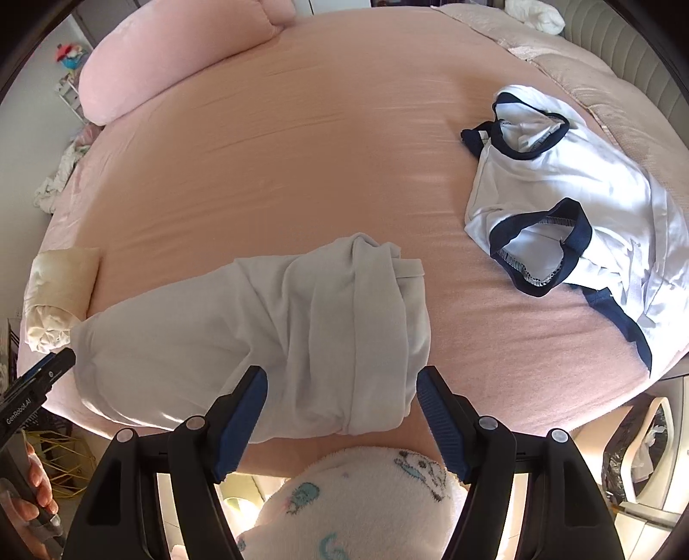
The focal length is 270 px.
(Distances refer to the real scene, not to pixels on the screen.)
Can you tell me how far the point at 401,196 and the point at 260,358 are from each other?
0.556ft

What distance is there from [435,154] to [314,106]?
182mm

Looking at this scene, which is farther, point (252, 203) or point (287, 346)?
point (252, 203)

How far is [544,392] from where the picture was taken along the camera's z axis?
0.470 feet

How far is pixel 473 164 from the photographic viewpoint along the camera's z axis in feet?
0.700

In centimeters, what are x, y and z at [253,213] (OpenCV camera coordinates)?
(-8.6, -8.1, 23.1)

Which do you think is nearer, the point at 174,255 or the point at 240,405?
the point at 240,405

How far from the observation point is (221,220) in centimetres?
23.6

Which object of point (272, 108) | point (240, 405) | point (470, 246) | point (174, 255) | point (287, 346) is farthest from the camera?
point (272, 108)

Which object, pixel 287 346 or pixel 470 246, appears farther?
pixel 470 246

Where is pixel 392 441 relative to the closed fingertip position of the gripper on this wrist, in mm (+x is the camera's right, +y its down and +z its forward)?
(30, 57, 25)

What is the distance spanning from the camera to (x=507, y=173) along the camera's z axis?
0.184 metres

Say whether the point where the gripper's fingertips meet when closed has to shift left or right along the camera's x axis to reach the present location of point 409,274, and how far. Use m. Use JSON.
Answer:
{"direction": "right", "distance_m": 0.030}

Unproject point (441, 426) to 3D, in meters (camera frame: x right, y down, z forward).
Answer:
(0.034, 0.045, 0.082)

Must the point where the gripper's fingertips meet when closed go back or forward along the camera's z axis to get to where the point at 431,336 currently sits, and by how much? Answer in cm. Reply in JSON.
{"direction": "forward", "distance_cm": 4.2}

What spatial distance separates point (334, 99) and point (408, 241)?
249 mm

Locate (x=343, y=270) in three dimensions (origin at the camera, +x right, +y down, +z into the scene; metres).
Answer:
(-0.001, -0.014, 0.130)

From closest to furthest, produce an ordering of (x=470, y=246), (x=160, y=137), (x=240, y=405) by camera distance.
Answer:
(x=240, y=405) → (x=470, y=246) → (x=160, y=137)

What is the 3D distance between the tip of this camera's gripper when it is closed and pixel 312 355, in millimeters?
19

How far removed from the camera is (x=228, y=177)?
0.258 meters

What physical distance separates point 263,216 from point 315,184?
2.25 inches

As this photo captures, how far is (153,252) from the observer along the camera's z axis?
0.795ft

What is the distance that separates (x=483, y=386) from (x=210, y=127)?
48.2cm

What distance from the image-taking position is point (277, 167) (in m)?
0.248

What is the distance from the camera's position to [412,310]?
0.125 m

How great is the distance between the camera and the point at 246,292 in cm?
14.6

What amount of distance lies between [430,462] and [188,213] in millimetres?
328
